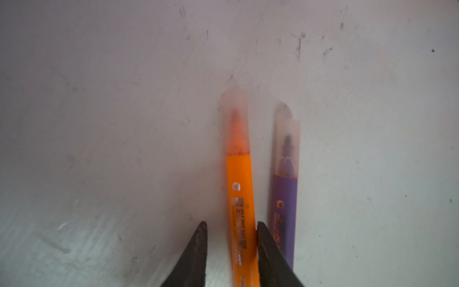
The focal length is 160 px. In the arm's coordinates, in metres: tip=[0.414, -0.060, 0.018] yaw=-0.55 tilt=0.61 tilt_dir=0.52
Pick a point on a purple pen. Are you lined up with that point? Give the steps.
Purple pen: at (282, 208)
Where the gripper would land, going straight down: (229, 234)
Gap right in the picture ≈ 0.036 m
Gap up in the picture ≈ 0.010 m
Picture right, in the arm's axes = (cos(yaw), sin(yaw)) = (cos(-0.55), sin(-0.55)) = (0.853, -0.523)
Picture up, in the arm's axes = (-sin(yaw), cos(yaw)) = (0.523, 0.853)
Move = gap right * picture right + gap up * picture up = 0.036 * (0.853, -0.523) + 0.010 * (0.523, 0.853) = (0.036, -0.010) m
Target = tip + move = (0.414, -0.060) + (0.036, -0.010) = (0.450, -0.070) m
Length of the move = sqrt(0.036^2 + (-0.010)^2) = 0.037 m
Lined up (within 0.02 m)? 0.037 >= 0.02, so no
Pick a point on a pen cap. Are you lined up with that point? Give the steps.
Pen cap: at (289, 127)
Where the gripper would land, going straight down: (229, 234)
Gap right in the picture ≈ 0.047 m
Gap up in the picture ≈ 0.062 m
Picture right, in the arm's axes = (cos(yaw), sin(yaw)) = (cos(-0.55), sin(-0.55)) = (0.853, -0.523)
Picture up, in the arm's axes = (-sin(yaw), cos(yaw)) = (0.523, 0.853)
Move = gap right * picture right + gap up * picture up = 0.047 * (0.853, -0.523) + 0.062 * (0.523, 0.853) = (0.073, 0.028) m
Target = tip + move = (0.414, -0.060) + (0.073, 0.028) = (0.487, -0.032) m
Length of the move = sqrt(0.073^2 + 0.028^2) = 0.078 m
Lined up (within 0.02 m)? 0.078 >= 0.02, so no
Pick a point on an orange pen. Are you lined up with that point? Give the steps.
Orange pen: at (246, 277)
Where the gripper would land, going straight down: (229, 234)
Gap right in the picture ≈ 0.008 m
Gap up in the picture ≈ -0.022 m
Picture right, in the arm's axes = (cos(yaw), sin(yaw)) = (cos(-0.55), sin(-0.55)) = (0.853, -0.523)
Picture up, in the arm's axes = (-sin(yaw), cos(yaw)) = (0.523, 0.853)
Move = gap right * picture right + gap up * picture up = 0.008 * (0.853, -0.523) + (-0.022) * (0.523, 0.853) = (-0.005, -0.023) m
Target = tip + move = (0.414, -0.060) + (-0.005, -0.023) = (0.409, -0.083) m
Length of the move = sqrt((-0.005)^2 + (-0.023)^2) = 0.024 m
Lined up (within 0.02 m)? 0.024 >= 0.02, so no
